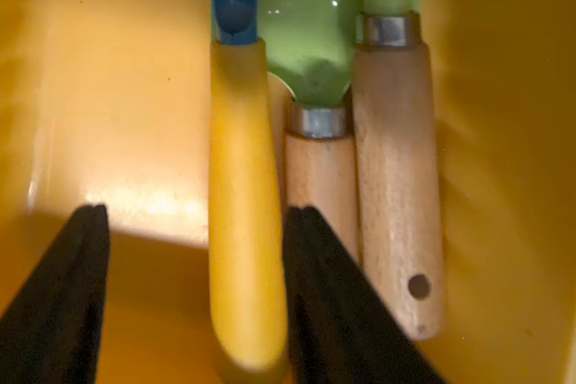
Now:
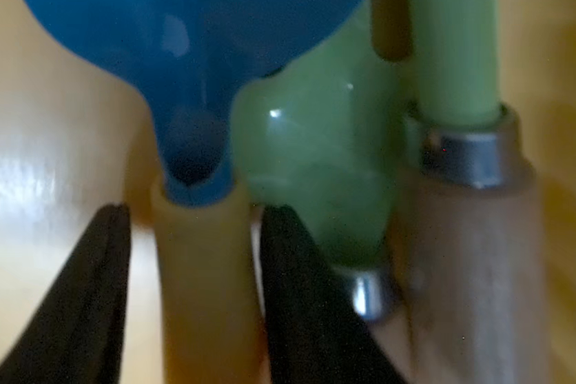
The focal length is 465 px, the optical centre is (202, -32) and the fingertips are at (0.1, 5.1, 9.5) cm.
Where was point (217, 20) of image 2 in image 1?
out of view
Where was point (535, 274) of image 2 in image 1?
[423, 98]
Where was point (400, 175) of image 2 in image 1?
[352, 48]
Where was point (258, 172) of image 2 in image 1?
[274, 49]
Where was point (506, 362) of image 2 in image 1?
[405, 152]
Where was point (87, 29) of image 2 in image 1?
out of view
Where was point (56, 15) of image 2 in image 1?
out of view
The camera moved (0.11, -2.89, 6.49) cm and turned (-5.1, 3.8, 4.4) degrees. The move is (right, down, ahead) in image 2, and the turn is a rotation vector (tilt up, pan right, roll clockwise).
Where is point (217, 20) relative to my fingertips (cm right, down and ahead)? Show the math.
Match in image 1: out of view, so can't triangulate
Depth: about 8.1 cm
Right of the camera = (x - centre x) * depth / focal length = (217 - 202) * 8.1 / 465 = 0.3 cm
Down from the camera = (y - centre y) * depth / focal length = (20 - (-32)) * 8.1 / 465 = 0.9 cm
From the fingertips = (right, down, depth) - fingertips = (0.3, 0.9, 8.1) - (0.1, 5.1, 9.5) = (0.2, -4.2, -1.4) cm
Between the fingers? no
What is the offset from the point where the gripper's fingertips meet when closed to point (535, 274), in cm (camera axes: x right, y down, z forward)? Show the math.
Match in image 1: (423, 98)
Lens distortion: small
Without the rotation = (423, 98) rotated by (5.1, -3.8, -4.4) degrees = (390, 36)
Shift in y = 36 - 274 = -238 px
Pixels from centre = 36 - (-32) = 68 px
Depth = (focal length * move down - pixels from centre * move ahead) / shift = (465 * (-2.89) - 68 * 6.49) / (-238) = (-1343.85 - 441.32) / (-238) = -1785.17 / (-238) = 7.5 cm
Right of the camera: about 5.4 cm
Down from the camera: about 4.6 cm
From the fingertips = (right, down, depth) - fingertips = (5.4, 4.6, 7.5) - (0.1, 5.1, 9.5) = (5.3, -0.5, -2.0) cm
Between the fingers? no
